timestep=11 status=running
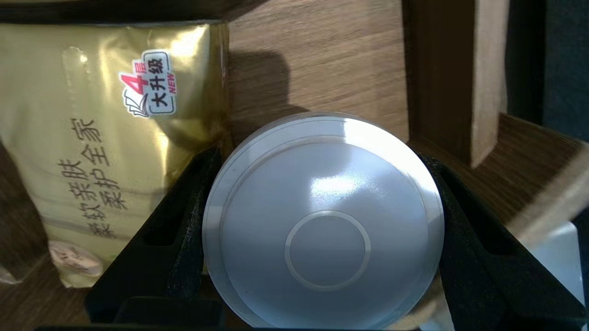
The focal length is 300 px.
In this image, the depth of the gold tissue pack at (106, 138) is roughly 13.0 cm.
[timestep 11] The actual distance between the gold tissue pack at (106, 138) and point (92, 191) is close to 2.8 cm.
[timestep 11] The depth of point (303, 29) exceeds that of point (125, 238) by 3.6 cm.
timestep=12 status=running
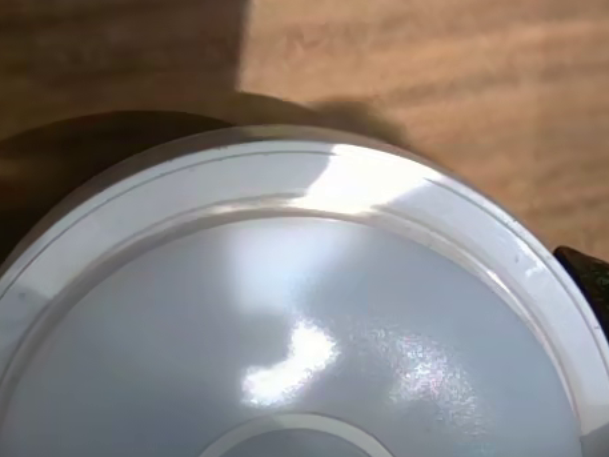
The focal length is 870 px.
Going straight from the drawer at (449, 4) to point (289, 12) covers 2.4 cm.
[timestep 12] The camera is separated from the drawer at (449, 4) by 13.4 cm.
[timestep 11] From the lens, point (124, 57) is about 12.1 cm away.
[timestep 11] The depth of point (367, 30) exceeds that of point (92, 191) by 4.8 cm.
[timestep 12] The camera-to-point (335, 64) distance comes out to 13.3 cm.
